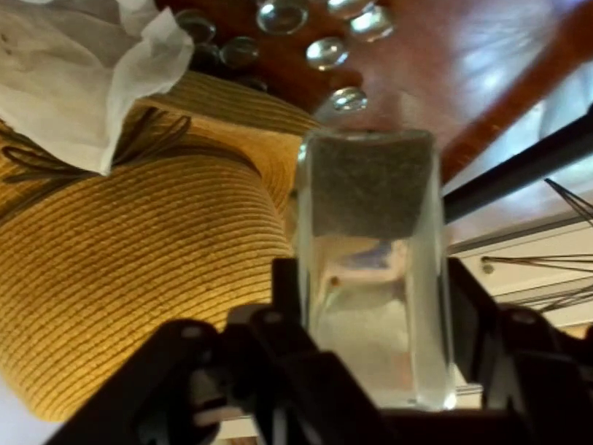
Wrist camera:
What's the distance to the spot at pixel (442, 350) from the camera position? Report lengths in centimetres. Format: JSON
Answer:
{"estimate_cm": 15.1}
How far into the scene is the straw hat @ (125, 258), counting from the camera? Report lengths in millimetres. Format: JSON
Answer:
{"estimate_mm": 231}
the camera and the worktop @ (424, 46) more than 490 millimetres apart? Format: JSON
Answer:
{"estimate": false}
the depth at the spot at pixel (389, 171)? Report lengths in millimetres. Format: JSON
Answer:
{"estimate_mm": 161}
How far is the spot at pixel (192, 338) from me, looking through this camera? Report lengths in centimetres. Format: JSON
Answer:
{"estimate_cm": 11.3}
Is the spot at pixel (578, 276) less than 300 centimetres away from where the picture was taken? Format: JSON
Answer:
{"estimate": true}
